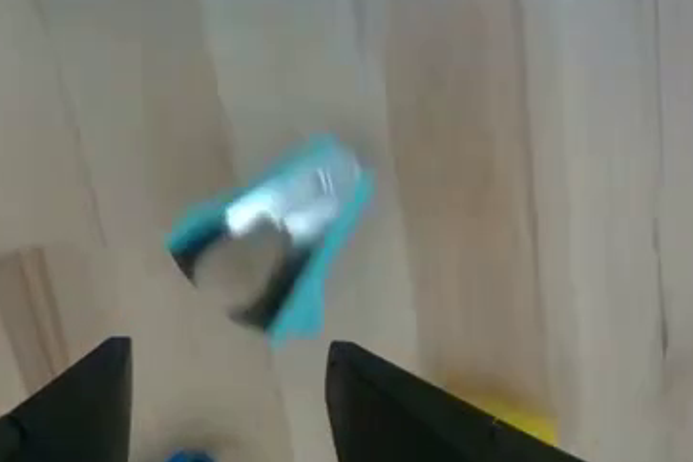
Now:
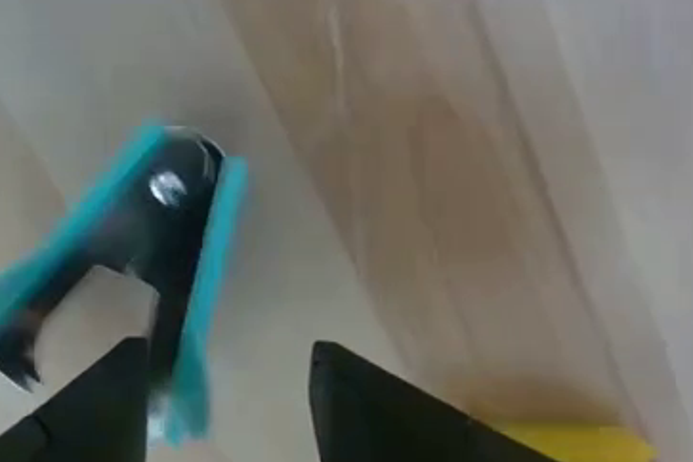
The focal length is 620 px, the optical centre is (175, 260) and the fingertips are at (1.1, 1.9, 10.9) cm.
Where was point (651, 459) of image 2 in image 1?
[557, 428]
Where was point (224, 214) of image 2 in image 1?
[356, 204]
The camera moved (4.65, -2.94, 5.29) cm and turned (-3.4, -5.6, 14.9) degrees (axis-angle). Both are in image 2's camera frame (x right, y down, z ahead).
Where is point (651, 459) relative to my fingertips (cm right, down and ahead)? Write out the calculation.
Same point in image 1: (557, 428)
Lens distortion: small
Corrected for the turn = (557, 428) rotated by (3.4, 5.6, -14.9) degrees = (670, 282)
Disparity in y = 282 − 459 = -177 px
Pixels from centre = 282 − 260 = 22 px
Depth = (focal length × move down − pixels from centre × move ahead) / disparity = (620 × (-2.94) − 22 × 5.29) / (-177) = (-1822.8 − 116.38) / (-177) = -1939.18 / (-177) = 11.0 cm
Right of the camera ≈ 8.6 cm
Down from the camera ≈ 3.6 cm
Offset = (right, down, depth) − fingertips = (8.6, 3.6, 11.0) − (1.1, 1.9, 10.9) = (7.5, 1.7, 0.1) cm
Between the fingers? no
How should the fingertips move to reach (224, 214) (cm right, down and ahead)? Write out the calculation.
Same point in image 1: (356, 204)
Lens distortion: small
Corrected for the turn = (356, 204) rotated by (3.4, 5.6, -14.9) degrees = (399, 110)
Disparity in x = 399 − 224 = 175 px
Pixels from centre = 399 − 175 = 224 px
Depth = (focal length × move right − pixels from centre × move ahead) / disparity = (620 × 4.65 − 224 × 5.29) / 175 = (2883 − 1184.96) / 175 = 1698.04 / 175 = 9.7 cm
Right of the camera = (x − centre x) × depth / focal length = (224 − 175) × 9.7 / 620 = 0.8 cm
Down from the camera = (y − centre y) × depth / focal length = (214 − 260) × 9.7 / 620 = -0.7 cm
Offset = (right, down, depth) − fingertips = (0.8, -0.7, 9.7) − (1.1, 1.9, 10.9) = (-0.3, -2.6, -1.2) cm
Between the fingers? no
